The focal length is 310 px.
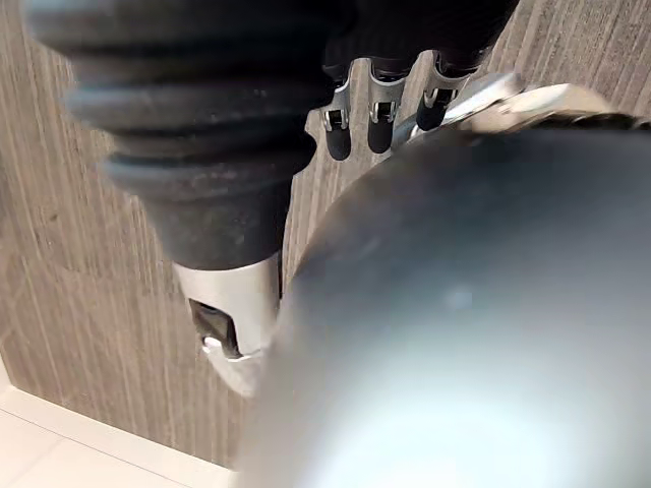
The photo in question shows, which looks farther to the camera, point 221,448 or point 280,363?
point 221,448

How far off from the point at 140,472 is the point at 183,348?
49.6 cm

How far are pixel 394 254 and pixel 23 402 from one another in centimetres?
157.7

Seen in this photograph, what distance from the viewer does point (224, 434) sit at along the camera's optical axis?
969 mm

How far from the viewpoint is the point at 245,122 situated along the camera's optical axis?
0.183 feet

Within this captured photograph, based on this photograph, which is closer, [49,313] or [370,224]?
[370,224]

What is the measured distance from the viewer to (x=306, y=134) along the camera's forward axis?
0.07m

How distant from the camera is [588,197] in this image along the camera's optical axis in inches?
2.77

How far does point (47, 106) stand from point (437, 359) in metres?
0.92

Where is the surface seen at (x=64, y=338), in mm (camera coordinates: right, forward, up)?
(-791, 959, -257)

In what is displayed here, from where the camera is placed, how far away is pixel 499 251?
68 millimetres

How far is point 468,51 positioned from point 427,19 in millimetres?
28

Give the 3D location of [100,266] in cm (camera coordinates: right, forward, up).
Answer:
(-57.1, 80.8, -2.9)

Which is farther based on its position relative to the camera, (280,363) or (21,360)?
(21,360)

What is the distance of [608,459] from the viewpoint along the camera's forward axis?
4.4 cm

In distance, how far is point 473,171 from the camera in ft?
0.29

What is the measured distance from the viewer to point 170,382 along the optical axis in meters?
0.93

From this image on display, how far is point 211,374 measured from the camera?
0.88m

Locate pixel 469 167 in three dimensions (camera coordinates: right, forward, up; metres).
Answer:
(0.045, 0.090, 0.026)

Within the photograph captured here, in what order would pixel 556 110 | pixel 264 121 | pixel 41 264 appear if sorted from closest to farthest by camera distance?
pixel 264 121 → pixel 556 110 → pixel 41 264

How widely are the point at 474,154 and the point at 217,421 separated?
1.08 m

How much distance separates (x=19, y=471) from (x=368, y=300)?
4.542 feet

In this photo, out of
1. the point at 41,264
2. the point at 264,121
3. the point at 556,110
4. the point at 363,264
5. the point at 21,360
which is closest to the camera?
the point at 264,121
